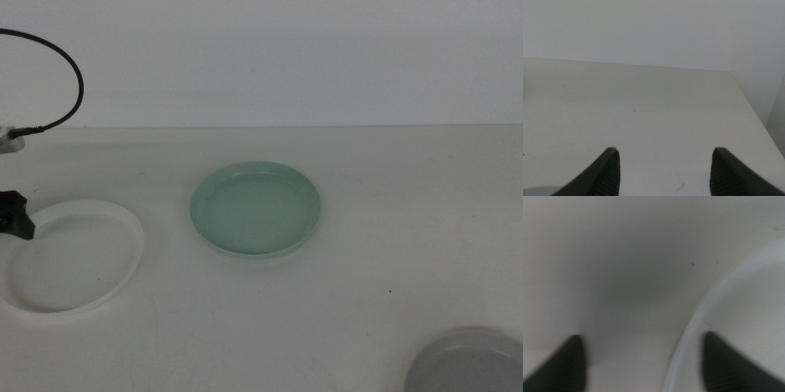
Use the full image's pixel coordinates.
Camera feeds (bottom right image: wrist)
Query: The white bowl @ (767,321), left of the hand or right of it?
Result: right
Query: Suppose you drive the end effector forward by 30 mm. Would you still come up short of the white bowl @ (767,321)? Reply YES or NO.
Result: NO
